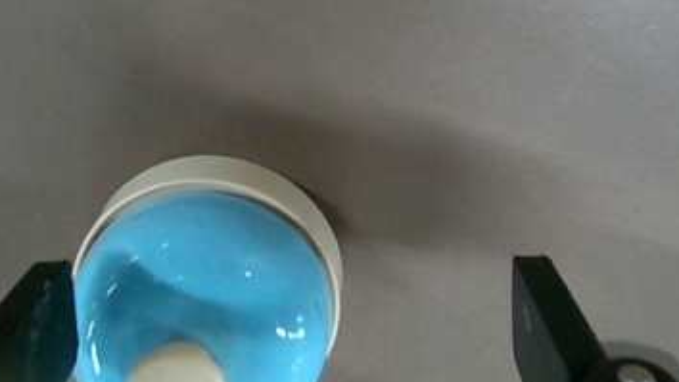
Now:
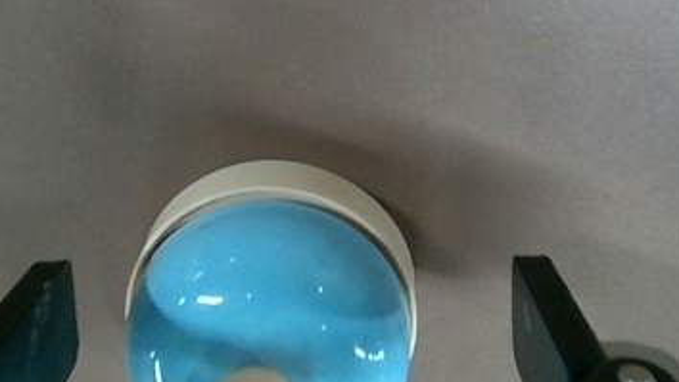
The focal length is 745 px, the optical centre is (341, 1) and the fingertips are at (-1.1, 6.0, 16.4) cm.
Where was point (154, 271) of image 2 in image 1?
[94, 256]
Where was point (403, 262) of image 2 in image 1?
[326, 246]
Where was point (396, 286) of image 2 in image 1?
[317, 270]
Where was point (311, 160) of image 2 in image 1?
[253, 153]
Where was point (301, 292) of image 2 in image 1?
[225, 275]
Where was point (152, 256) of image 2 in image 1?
[94, 242]
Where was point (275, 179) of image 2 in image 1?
[208, 172]
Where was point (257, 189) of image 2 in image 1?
[190, 181]
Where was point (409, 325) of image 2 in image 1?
[330, 305]
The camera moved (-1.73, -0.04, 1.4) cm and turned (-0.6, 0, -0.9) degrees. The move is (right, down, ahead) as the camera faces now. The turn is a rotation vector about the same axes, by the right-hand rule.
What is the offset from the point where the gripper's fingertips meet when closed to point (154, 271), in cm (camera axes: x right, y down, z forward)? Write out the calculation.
Same point in image 1: (94, 256)
Lens distortion: small
Without the rotation = (94, 256) rotated by (0.6, 0, 0.9) degrees = (91, 243)
Disparity in x = 91 - 154 = -63 px
Pixels from centre = 91 - 341 = -250 px
Depth = (focal length * move right - pixels from centre * move ahead) / disparity = (745 * (-1.73) - (-250) * 1.4) / (-63) = (-1288.85 - (-350)) / (-63) = -938.85 / (-63) = 14.9 cm
Right of the camera = (x - centre x) * depth / focal length = (154 - 341) * 14.9 / 745 = -3.7 cm
Down from the camera = (y - centre y) * depth / focal length = (271 - 1) * 14.9 / 745 = 5.4 cm
From the fingertips = (right, down, depth) - fingertips = (-3.7, 5.4, 14.9) - (-1.1, 6.0, 16.4) = (-2.6, -0.6, -1.5) cm
Would the fingertips close on that exact spot? maybe
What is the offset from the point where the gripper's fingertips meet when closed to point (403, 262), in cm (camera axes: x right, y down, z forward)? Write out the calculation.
Same point in image 1: (326, 246)
Lens distortion: small
Without the rotation = (326, 246) rotated by (0.6, 0, 0.9) degrees = (322, 237)
Disparity in x = 322 - 403 = -81 px
Pixels from centre = 322 - 341 = -19 px
Depth = (focal length * move right - pixels from centre * move ahead) / disparity = (745 * (-1.73) - (-19) * 1.4) / (-81) = (-1288.85 - (-26.6)) / (-81) = -1262.25 / (-81) = 15.6 cm
Right of the camera = (x - centre x) * depth / focal length = (403 - 341) * 15.6 / 745 = 1.3 cm
Down from the camera = (y - centre y) * depth / focal length = (262 - 1) * 15.6 / 745 = 5.5 cm
From the fingertips = (right, down, depth) - fingertips = (1.3, 5.5, 15.6) - (-1.1, 6.0, 16.4) = (2.4, -0.5, -0.8) cm
Would the fingertips close on that exact spot? maybe
